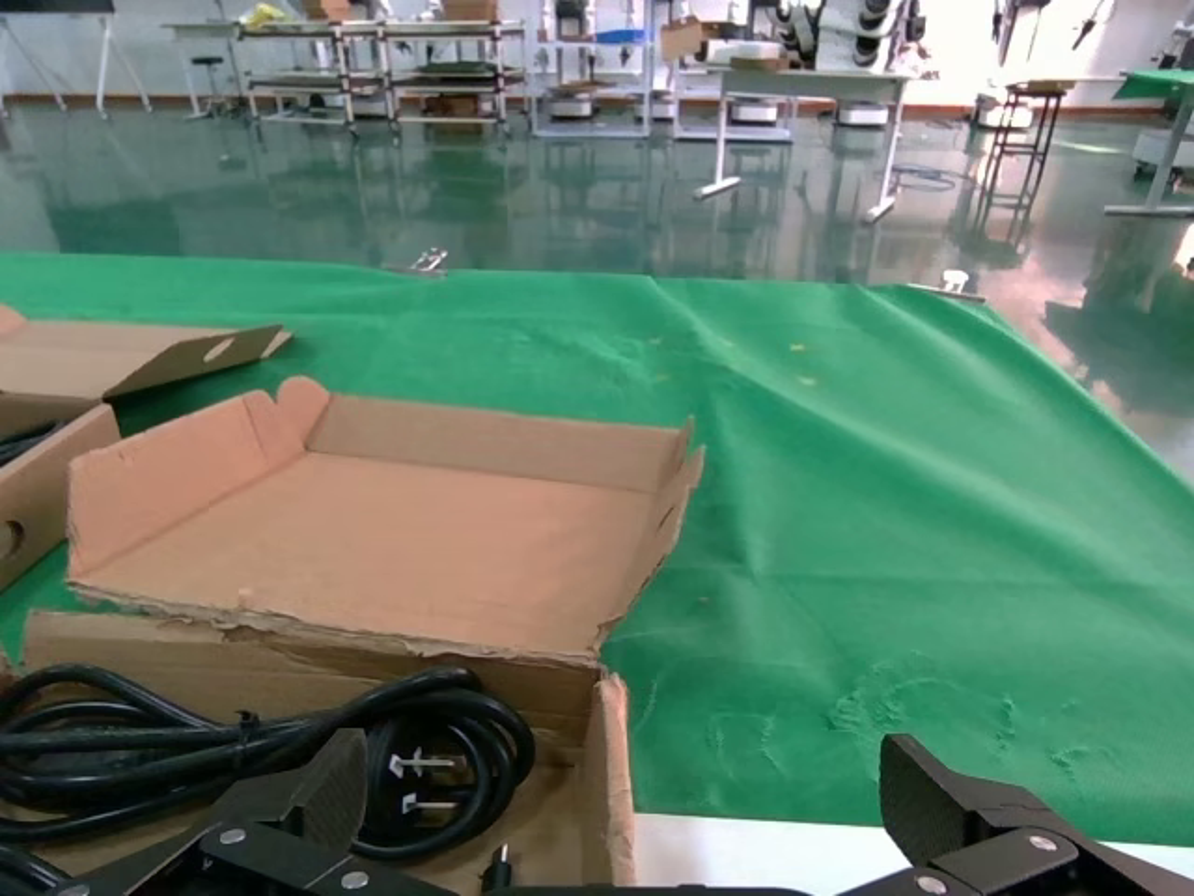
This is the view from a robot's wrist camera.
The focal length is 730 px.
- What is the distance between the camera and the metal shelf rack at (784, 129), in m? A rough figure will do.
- 4.14 meters
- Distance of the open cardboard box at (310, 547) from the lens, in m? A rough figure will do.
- 0.34 meters
